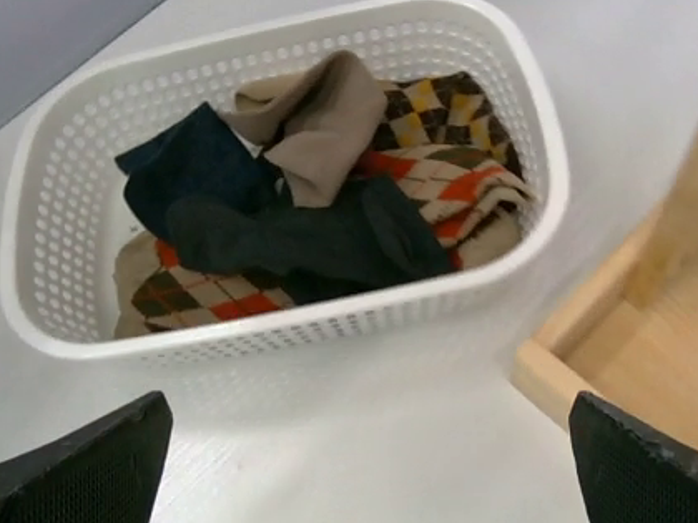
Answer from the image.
Query: Which has the larger distance to the camera, pixel <220, 342> or pixel <529, 10>? Tell me briefly.
Result: Pixel <529, 10>, I'd say.
Query: Which has the larger distance to the camera, pixel <241, 145> or pixel <412, 490>? Tell me briefly.
Result: Pixel <241, 145>, I'd say.
Query: What is the depth value of pixel <472, 244>? A rough figure will do. Tell me briefly.
Result: Maybe 424 millimeters.
Query: Camera-to-pixel <590, 153> range? A rough figure will do. Tell me briefly.
Result: 485 millimeters.
Query: How much distance separates the camera from pixel <65, 268>? A rough figure will do. Tell me briefly.
Result: Roughly 466 millimeters from the viewpoint.
